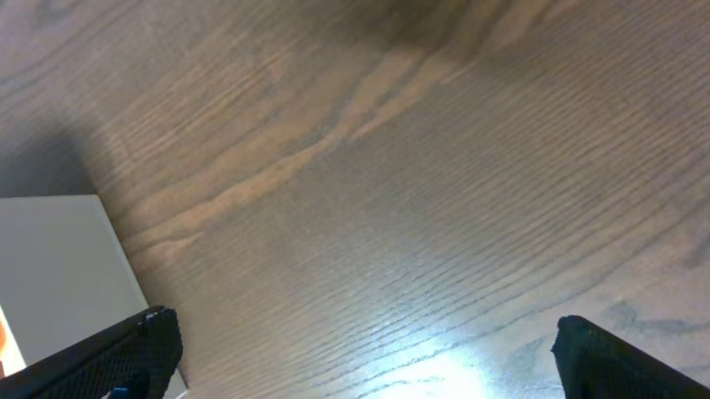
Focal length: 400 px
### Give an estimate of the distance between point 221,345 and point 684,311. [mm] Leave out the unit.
327

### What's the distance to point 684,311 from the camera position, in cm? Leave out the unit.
24.3

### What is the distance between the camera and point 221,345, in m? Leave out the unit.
0.325

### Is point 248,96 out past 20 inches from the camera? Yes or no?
no

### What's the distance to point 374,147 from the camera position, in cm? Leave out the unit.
28.8

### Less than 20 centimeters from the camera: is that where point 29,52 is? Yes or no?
no

